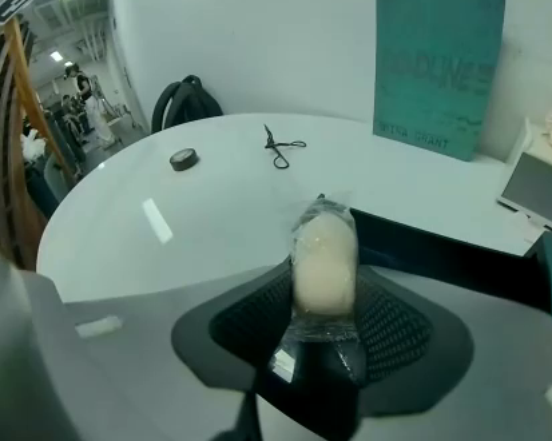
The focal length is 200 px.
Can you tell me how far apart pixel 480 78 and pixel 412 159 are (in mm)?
149

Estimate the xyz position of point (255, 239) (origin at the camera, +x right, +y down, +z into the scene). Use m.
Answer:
(-0.021, 0.020, 0.219)

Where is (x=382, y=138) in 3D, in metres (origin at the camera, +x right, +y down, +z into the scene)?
(0.181, -0.137, 0.293)

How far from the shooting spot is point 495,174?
0.574 ft

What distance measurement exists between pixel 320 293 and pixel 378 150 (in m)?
0.264

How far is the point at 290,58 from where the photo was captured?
0.362 metres

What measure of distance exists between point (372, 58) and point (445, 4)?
159 millimetres

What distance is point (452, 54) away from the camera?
12.7 cm

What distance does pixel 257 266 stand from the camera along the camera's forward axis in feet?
0.649

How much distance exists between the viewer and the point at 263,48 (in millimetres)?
395

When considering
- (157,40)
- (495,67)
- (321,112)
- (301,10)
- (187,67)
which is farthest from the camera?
(157,40)

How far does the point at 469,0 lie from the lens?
0.217 ft

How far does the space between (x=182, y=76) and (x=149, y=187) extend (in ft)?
2.777

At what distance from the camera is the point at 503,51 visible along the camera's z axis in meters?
0.093

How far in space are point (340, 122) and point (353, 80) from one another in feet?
0.295

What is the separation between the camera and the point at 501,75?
116mm

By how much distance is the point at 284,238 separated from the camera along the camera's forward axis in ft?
0.692

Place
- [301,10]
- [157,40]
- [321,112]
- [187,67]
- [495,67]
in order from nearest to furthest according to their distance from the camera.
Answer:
[495,67], [301,10], [321,112], [187,67], [157,40]

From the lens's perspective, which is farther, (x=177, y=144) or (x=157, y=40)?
(x=157, y=40)

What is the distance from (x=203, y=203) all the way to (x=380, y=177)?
238 millimetres

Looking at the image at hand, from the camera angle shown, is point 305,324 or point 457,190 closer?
point 305,324

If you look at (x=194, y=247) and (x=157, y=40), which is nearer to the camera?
(x=194, y=247)

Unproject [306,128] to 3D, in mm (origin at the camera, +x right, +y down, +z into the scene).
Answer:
(56, -180, 370)
